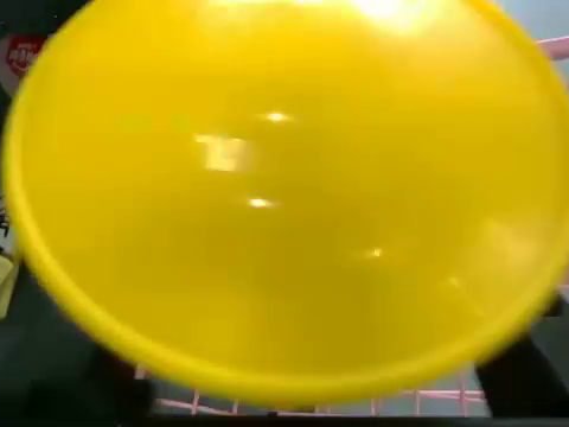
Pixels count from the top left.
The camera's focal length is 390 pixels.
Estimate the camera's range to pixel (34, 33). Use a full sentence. The range from the camera to pixel (34, 33) is 27.7 centimetres.
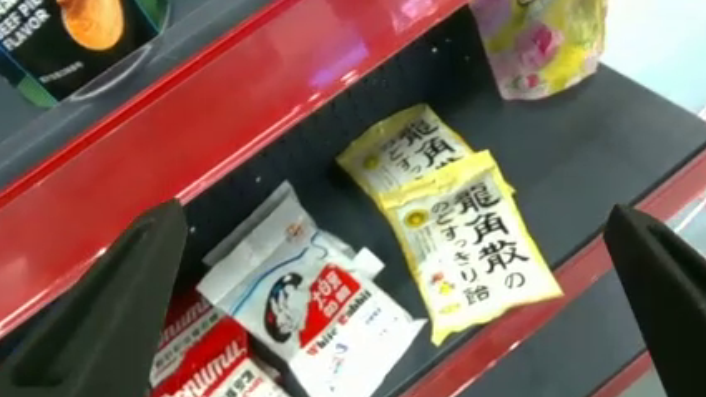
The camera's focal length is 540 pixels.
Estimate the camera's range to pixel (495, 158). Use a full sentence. The range from the camera to pixel (495, 158) is 63.8 centimetres.
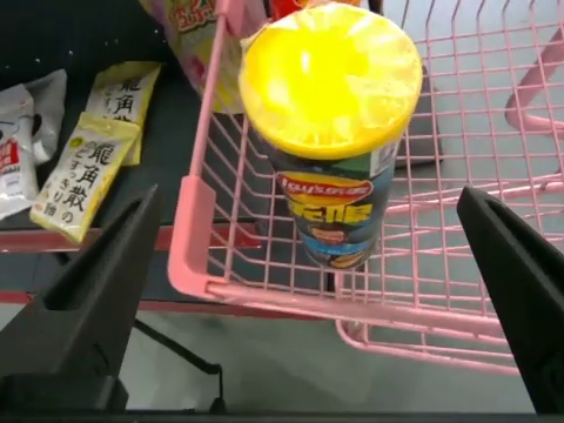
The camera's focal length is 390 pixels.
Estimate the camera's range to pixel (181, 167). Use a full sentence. The range from the camera to pixel (181, 167) is 54.5 centimetres.
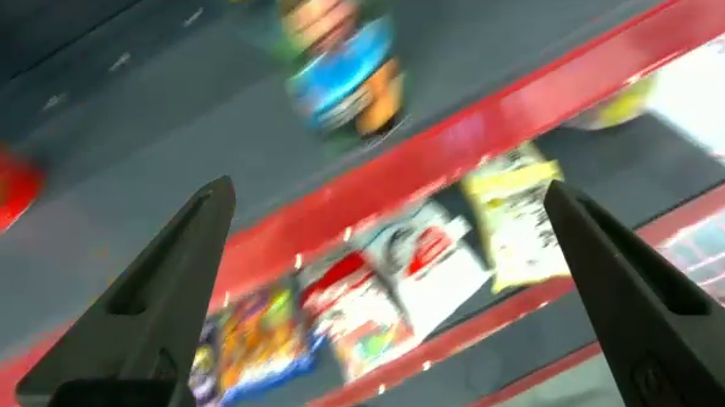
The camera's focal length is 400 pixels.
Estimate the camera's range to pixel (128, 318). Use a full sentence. The range from the camera to pixel (128, 318) is 7.6 centimetres.
